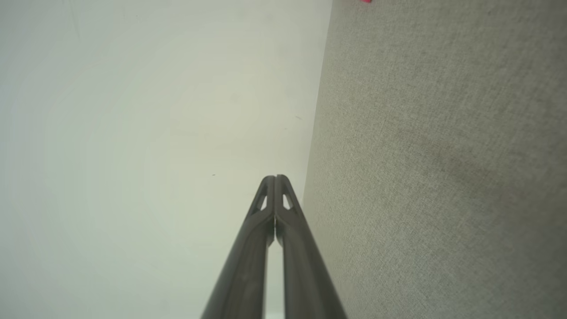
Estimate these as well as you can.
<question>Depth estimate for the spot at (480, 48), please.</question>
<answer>4.7 in</answer>
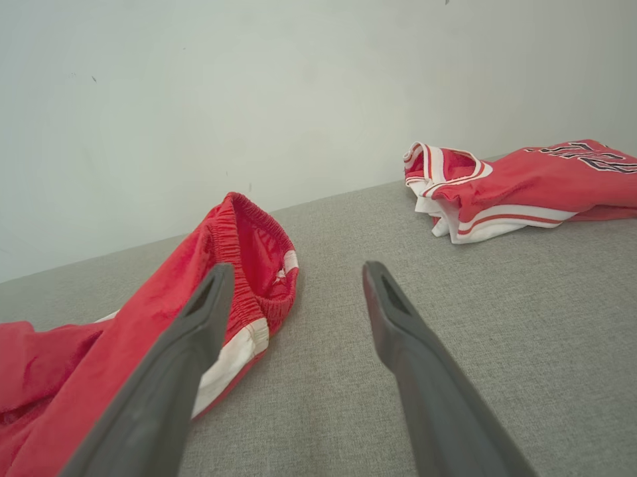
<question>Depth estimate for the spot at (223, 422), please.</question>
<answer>7.4 in</answer>
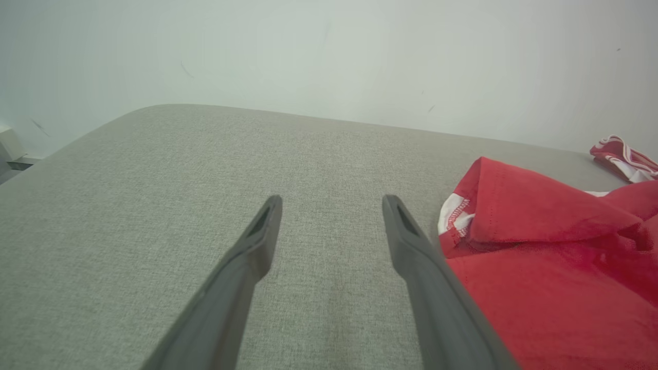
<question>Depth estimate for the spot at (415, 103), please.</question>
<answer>24.8 in</answer>
